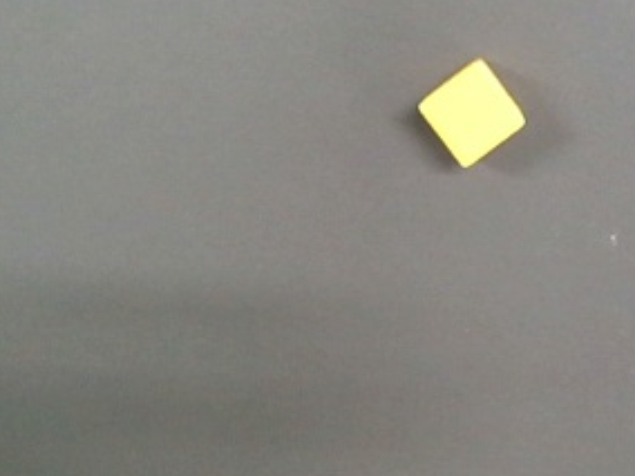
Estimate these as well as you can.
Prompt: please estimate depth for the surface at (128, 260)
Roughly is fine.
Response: The distance from the camera to the surface at (128, 260) is 66 centimeters.

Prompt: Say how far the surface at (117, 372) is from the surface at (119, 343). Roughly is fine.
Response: The distance separating the surface at (117, 372) and the surface at (119, 343) is roughly 2 centimeters.

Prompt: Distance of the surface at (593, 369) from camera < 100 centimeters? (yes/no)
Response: Yes

